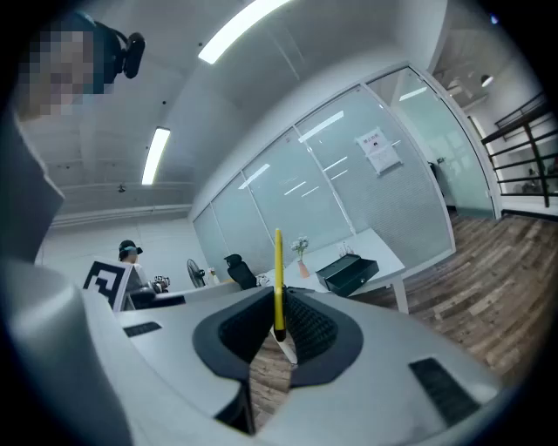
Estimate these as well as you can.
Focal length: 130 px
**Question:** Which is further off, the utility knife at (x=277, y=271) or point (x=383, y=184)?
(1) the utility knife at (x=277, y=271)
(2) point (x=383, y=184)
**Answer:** 2

